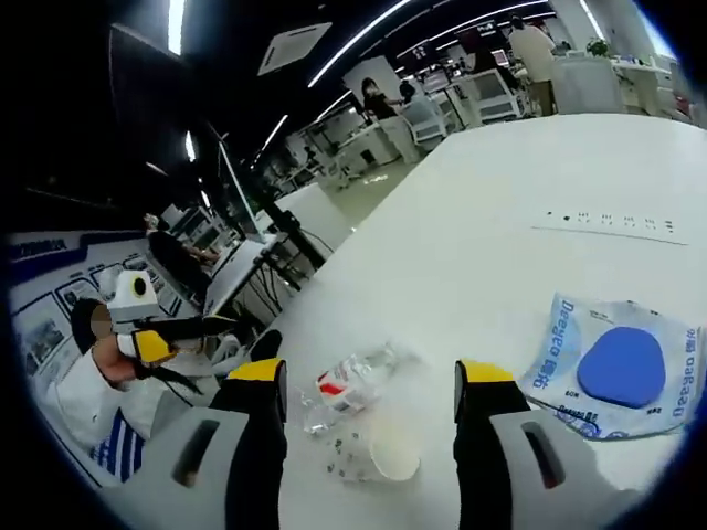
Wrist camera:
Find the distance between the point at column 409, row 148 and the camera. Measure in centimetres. 317.0 centimetres
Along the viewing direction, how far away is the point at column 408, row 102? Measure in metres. 2.351 metres
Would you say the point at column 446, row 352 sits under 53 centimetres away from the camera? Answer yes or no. yes
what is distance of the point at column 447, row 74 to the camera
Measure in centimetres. 233.4 centimetres
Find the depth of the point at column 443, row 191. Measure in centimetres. 52.6 centimetres
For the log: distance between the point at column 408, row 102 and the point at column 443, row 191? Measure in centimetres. 254.7 centimetres
